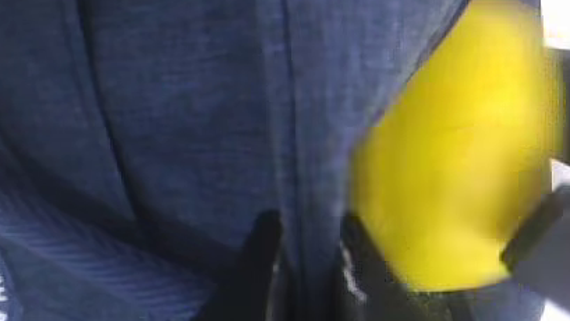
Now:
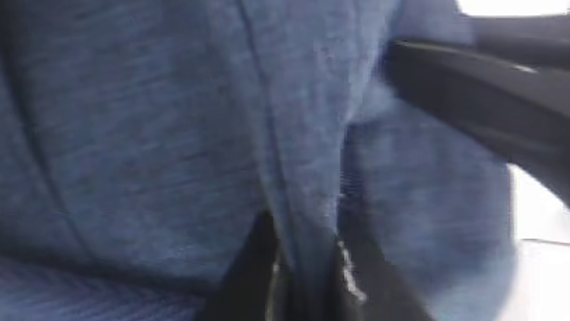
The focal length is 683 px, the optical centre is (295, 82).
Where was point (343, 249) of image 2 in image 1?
on the gripper
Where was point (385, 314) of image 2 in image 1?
on the gripper
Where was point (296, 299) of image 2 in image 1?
on the gripper
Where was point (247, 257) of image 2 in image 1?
on the gripper
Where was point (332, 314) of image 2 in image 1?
on the gripper
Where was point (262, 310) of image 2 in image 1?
on the gripper
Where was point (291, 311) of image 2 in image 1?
on the gripper
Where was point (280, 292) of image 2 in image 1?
on the gripper
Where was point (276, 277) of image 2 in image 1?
on the gripper
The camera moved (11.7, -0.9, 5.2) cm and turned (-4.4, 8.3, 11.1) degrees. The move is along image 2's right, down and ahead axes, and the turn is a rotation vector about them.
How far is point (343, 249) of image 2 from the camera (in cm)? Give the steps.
Same point in image 1: it moves with the camera, so can't triangulate
Estimated depth ≈ 10.0 cm
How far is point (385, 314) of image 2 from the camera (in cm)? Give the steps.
Same point in image 1: it moves with the camera, so can't triangulate
Estimated depth ≈ 8.4 cm
